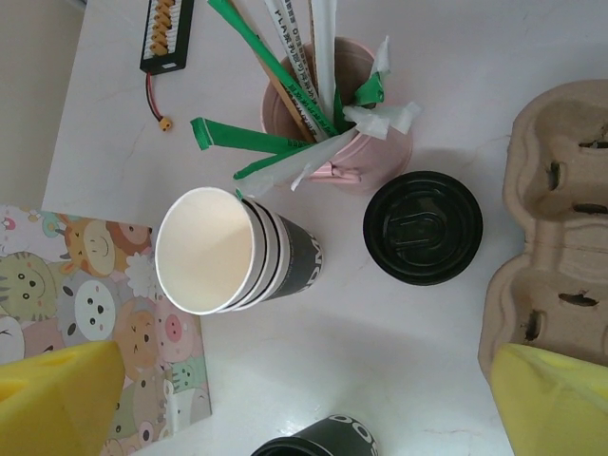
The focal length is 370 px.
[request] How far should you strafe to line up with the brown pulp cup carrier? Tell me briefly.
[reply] About 17.3 cm to the right.
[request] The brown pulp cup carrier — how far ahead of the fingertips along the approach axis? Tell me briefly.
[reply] Around 14.7 cm forward.
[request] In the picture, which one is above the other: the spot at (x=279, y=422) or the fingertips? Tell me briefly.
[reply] The fingertips appear above the spot at (x=279, y=422) in the picture.
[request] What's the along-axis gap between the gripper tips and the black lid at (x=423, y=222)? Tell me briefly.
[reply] 20.8 cm forward.
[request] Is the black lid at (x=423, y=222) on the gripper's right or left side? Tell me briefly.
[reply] My answer: right.
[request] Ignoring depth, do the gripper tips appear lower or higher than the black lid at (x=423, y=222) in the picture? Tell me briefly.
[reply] The gripper tips are lower in the picture.
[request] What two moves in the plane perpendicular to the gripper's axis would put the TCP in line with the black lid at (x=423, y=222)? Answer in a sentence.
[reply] You'd move 9.6 cm to the right and 6.2 cm down.
